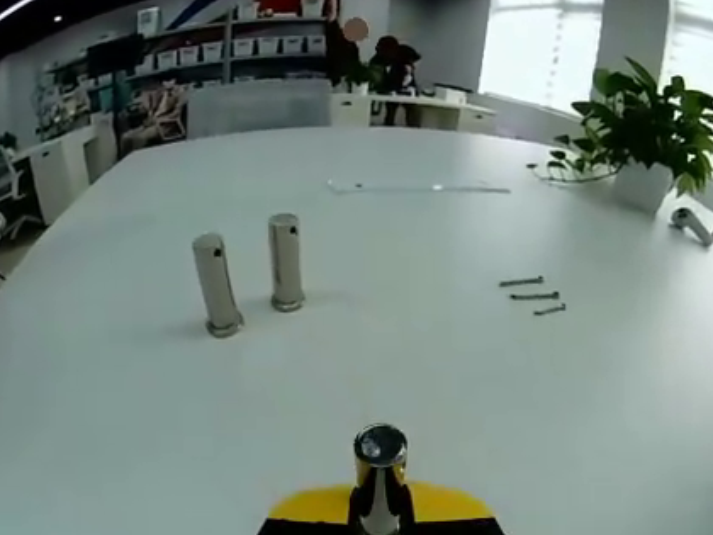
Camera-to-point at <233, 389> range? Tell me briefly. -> About 185 millimeters.
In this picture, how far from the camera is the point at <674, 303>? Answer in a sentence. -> Its depth is about 300 millimeters.
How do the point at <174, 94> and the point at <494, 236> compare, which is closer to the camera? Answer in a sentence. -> The closer one is the point at <494, 236>.
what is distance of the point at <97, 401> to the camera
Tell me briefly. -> 166 millimeters from the camera.
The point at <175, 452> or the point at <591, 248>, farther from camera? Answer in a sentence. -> It would be the point at <591, 248>.
